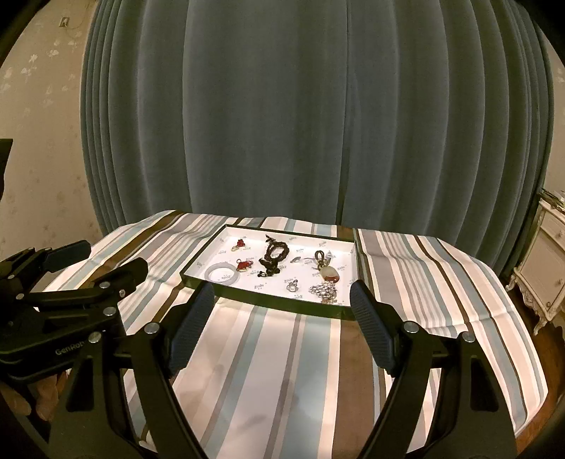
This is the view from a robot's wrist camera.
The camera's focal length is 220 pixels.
**is the camera less than 20 cm away from point column 450, row 261
(yes/no)**
No.

**is the camera less than 30 cm away from point column 333, row 126
(yes/no)**
No.

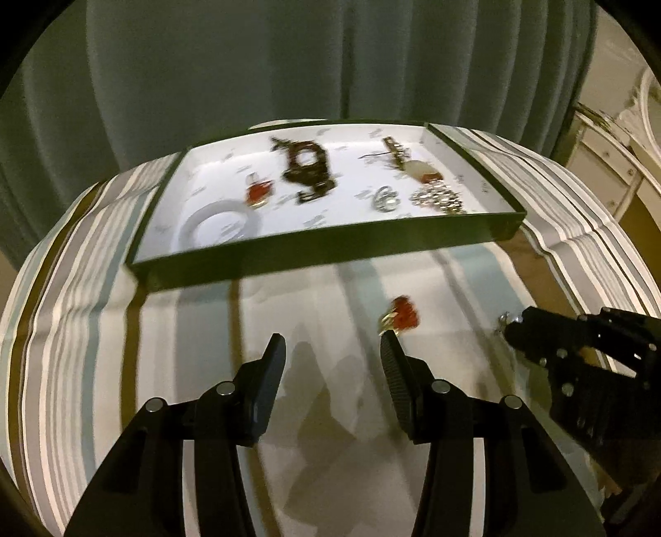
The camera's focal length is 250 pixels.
**is the camera less than 30 cm away from point column 487, row 385
(yes/no)**
Yes.

**is the camera less than 7 cm away from point column 460, row 233
(yes/no)**
No.

